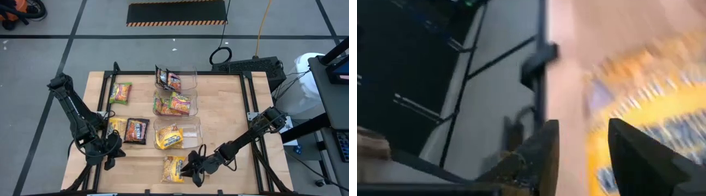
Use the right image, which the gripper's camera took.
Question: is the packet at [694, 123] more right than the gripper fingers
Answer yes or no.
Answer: Yes.

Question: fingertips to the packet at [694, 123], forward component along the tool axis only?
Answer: 30 mm.

